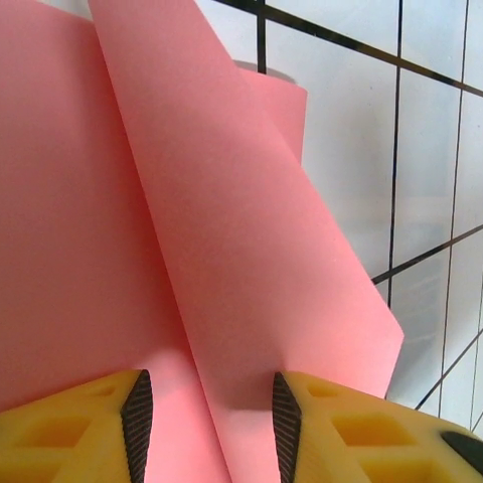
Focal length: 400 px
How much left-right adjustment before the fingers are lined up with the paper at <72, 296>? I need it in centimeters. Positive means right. -3.0
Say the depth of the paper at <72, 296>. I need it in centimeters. 8.4
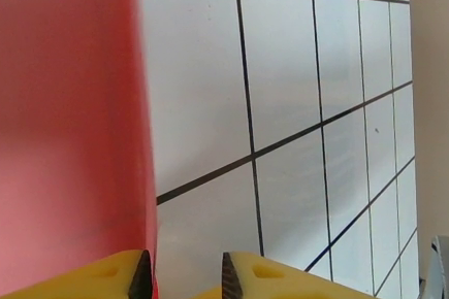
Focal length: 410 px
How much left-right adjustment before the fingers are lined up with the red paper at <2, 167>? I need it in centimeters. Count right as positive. -5.8
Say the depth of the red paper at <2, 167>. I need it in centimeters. 12.9
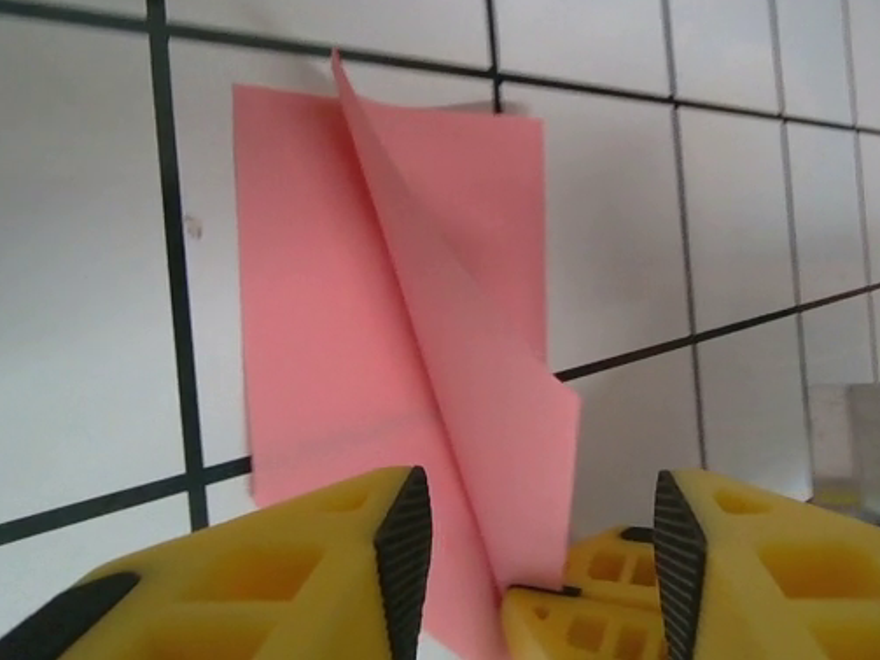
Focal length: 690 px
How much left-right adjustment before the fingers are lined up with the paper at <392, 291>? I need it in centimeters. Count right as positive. -4.0
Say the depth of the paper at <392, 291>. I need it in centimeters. 19.0
